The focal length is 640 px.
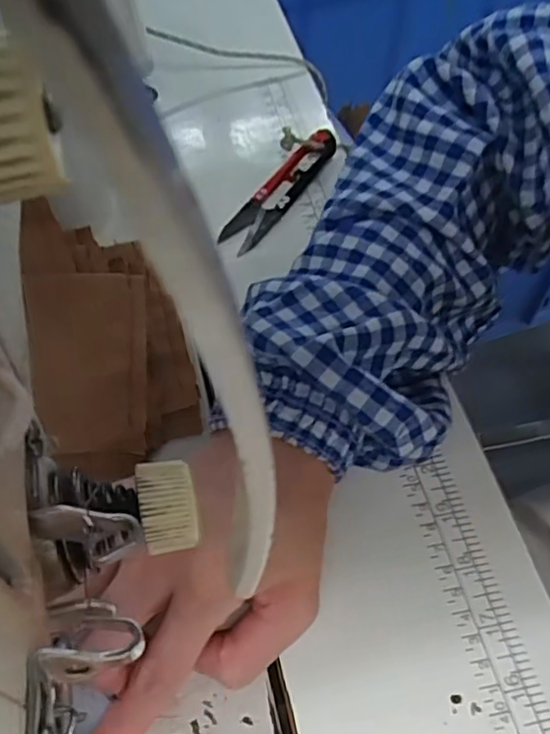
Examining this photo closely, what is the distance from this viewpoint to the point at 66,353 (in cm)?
29.0

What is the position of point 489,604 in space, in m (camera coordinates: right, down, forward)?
(0.086, 0.095, 0.244)

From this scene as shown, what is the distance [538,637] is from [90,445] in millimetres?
199

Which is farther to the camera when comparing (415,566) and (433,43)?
(433,43)

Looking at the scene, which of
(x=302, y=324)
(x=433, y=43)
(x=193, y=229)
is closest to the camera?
(x=302, y=324)

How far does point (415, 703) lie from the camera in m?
0.218

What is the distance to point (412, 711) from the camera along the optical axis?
21.6 centimetres

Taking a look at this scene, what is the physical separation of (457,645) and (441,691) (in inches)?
0.77

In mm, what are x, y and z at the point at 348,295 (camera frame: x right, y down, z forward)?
(28, -25, 255)

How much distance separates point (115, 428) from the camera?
0.911 feet

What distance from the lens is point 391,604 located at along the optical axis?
0.240m

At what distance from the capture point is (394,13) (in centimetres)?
77.2

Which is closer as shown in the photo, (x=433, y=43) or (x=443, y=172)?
(x=443, y=172)

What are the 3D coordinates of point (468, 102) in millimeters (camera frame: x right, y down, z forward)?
(81, -107, 299)

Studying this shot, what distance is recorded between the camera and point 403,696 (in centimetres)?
21.9

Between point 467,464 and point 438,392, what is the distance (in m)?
0.036

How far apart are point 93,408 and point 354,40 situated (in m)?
0.630

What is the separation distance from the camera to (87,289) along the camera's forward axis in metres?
0.317

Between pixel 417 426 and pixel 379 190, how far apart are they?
0.367 feet

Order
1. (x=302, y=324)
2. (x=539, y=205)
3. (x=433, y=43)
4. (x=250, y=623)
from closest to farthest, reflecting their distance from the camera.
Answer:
(x=250, y=623) → (x=302, y=324) → (x=539, y=205) → (x=433, y=43)

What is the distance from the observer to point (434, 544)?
0.259 metres

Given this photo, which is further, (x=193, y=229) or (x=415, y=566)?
(x=193, y=229)

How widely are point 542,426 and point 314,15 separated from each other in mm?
709
